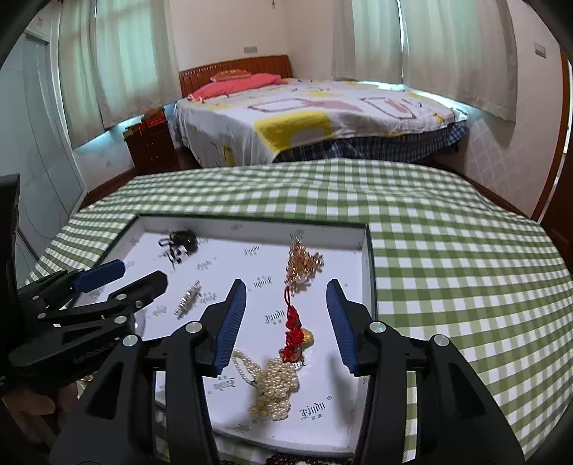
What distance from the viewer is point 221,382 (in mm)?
144

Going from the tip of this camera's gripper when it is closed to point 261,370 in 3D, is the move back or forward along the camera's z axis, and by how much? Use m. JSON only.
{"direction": "forward", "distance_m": 0.019}

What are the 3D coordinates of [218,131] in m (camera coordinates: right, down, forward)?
(-0.242, -0.353, 0.700)

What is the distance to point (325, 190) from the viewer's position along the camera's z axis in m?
0.326

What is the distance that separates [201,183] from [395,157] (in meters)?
0.730

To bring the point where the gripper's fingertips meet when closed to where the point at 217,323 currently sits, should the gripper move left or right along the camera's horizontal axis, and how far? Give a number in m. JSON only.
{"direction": "left", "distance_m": 0.028}

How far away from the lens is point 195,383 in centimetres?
4.8

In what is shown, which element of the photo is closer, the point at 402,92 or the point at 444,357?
the point at 444,357

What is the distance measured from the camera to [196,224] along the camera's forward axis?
27.3 cm

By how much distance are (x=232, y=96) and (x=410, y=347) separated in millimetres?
1822

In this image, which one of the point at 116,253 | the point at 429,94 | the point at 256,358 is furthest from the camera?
the point at 429,94

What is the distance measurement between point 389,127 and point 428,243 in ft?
2.030

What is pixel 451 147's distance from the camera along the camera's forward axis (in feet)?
3.594

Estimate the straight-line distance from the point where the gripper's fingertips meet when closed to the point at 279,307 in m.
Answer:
0.077

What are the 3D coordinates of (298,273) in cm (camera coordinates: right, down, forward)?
(1.1, 4.2, 21.0)

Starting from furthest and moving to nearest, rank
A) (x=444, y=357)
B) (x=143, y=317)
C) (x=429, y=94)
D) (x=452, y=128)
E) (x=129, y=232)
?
(x=429, y=94)
(x=452, y=128)
(x=129, y=232)
(x=143, y=317)
(x=444, y=357)

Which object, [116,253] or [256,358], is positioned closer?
[256,358]

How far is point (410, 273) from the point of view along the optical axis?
20.8cm

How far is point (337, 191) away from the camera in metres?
0.324

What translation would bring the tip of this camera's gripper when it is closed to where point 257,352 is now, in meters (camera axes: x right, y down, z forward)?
(-0.026, 0.066, 0.035)

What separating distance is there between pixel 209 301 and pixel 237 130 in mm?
502

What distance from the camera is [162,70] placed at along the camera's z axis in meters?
1.535

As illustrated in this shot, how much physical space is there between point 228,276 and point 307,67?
269.4 cm

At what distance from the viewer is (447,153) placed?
3.993 ft

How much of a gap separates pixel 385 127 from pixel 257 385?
0.810 metres

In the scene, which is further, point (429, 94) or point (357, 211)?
point (429, 94)

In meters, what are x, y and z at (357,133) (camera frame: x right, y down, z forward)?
(0.219, -0.303, 0.616)
